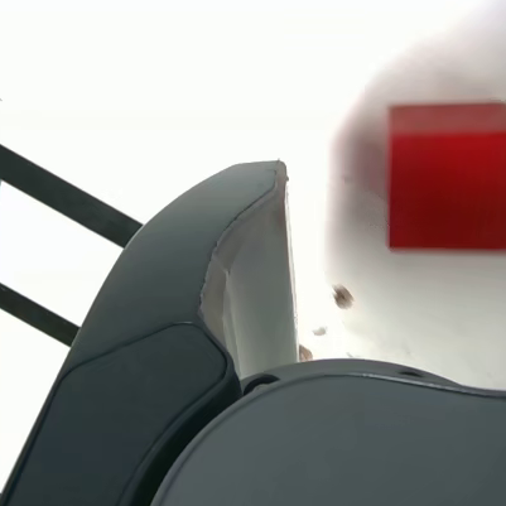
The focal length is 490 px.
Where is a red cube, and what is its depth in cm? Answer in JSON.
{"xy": [458, 174], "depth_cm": 14.8}
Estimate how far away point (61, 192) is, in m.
0.23
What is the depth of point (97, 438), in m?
0.06
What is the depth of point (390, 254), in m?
0.21
